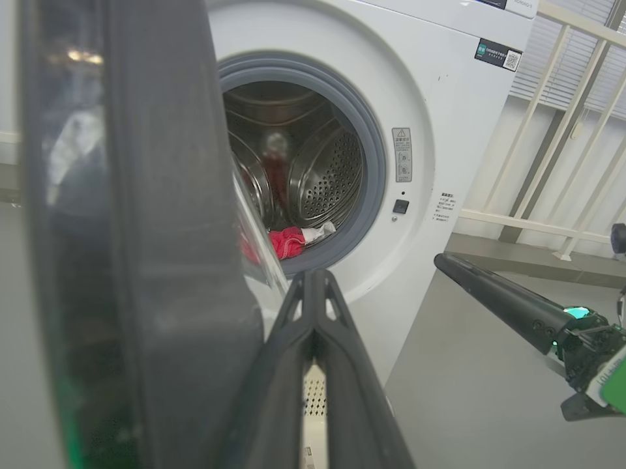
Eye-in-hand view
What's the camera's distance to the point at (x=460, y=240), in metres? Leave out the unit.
1.66
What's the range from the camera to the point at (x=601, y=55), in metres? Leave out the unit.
1.28
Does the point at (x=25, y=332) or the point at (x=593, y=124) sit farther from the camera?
point at (x=593, y=124)
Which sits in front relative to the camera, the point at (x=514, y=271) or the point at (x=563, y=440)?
point at (x=563, y=440)
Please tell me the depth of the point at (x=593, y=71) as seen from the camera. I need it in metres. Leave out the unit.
1.33
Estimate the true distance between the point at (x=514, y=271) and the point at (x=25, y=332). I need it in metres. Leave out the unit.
1.89
